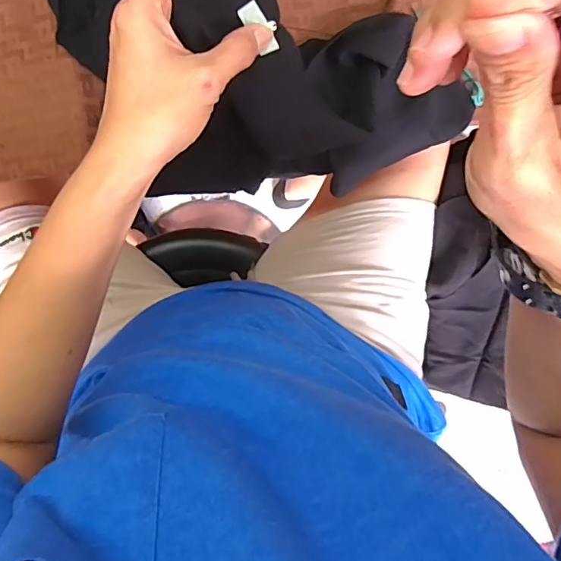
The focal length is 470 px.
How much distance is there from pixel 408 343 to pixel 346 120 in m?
0.305

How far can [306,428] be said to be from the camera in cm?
30.5

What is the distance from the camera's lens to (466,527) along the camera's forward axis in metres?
0.248

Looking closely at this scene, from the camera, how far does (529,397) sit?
0.339 m

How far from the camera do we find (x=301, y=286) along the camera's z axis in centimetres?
53.2

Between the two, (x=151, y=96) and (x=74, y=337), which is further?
(x=74, y=337)

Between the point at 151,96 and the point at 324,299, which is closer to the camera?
the point at 151,96

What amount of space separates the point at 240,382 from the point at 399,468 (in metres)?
0.112

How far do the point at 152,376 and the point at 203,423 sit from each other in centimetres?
8.9

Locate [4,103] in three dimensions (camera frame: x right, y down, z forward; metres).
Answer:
(-0.234, -0.148, 0.352)

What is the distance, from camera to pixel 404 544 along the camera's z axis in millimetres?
257

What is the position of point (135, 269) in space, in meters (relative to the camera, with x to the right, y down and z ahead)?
(-0.174, -0.016, 0.551)

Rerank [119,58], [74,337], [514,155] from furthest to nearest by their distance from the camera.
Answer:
[74,337], [119,58], [514,155]

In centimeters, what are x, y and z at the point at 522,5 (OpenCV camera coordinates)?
(6.3, -7.3, 12.5)

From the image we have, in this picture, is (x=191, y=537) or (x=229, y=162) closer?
(x=191, y=537)

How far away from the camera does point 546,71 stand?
146mm

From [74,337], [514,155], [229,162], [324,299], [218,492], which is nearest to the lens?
[514,155]

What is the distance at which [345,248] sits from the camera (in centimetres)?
54.0

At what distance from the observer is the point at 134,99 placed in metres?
0.231

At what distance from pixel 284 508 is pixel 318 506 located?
0.025 m

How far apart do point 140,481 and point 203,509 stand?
0.036 m

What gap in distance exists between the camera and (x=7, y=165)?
1.206 feet
